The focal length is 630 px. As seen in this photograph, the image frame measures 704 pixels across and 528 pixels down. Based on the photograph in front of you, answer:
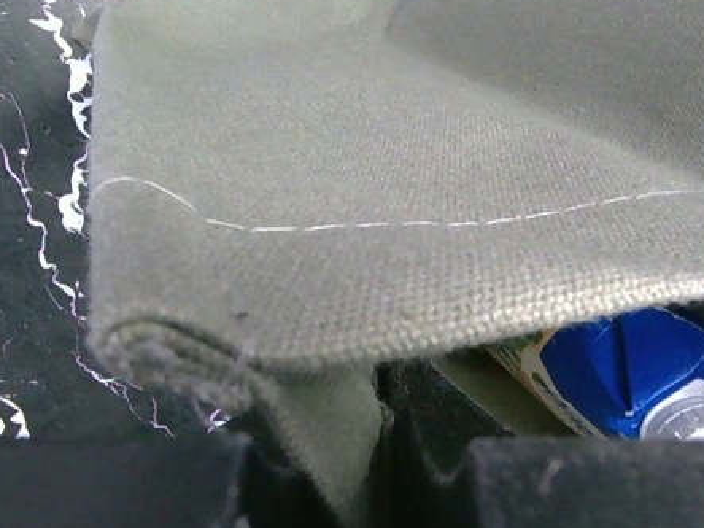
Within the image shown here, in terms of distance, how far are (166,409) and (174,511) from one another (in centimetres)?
37.9

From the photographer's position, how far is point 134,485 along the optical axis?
0.032m

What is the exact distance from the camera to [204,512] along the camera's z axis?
0.103 feet

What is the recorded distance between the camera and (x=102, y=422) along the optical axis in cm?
37.7

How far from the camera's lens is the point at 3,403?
1.160 ft

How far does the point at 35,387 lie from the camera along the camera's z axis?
0.357m

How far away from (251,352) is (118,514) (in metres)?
0.026

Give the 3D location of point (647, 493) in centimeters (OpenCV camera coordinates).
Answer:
(1.5, 1.2, 3.1)

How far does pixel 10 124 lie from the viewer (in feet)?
1.022

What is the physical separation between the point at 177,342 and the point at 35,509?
2.7 cm

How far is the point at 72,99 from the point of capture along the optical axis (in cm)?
31.7

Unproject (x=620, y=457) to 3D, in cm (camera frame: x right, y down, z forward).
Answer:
(1.4, 1.0, 3.2)

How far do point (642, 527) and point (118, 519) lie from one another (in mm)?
26

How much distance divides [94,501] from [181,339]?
0.027m

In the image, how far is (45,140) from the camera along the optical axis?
0.319m

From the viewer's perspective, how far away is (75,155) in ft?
1.069

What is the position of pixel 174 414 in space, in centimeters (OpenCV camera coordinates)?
(-10.9, 9.2, 39.1)
